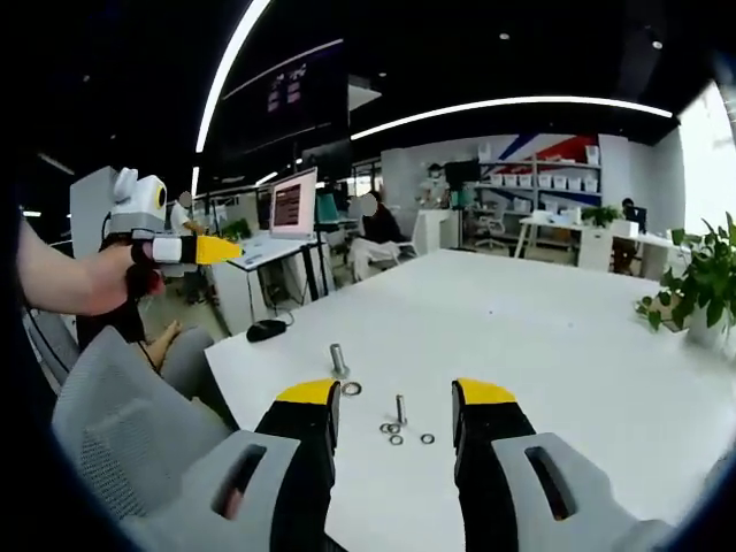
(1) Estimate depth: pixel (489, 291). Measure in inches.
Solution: Close to 28.2 inches.
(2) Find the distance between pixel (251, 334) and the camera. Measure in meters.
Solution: 0.536 meters from the camera.
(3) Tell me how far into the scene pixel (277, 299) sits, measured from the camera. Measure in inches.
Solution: It's 98.1 inches away.
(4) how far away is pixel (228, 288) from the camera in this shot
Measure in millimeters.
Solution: Pixel (228, 288) sits about 1813 millimeters away.
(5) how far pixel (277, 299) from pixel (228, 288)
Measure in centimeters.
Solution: My estimate is 72.2 centimeters.
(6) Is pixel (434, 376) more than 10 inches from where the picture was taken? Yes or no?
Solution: Yes
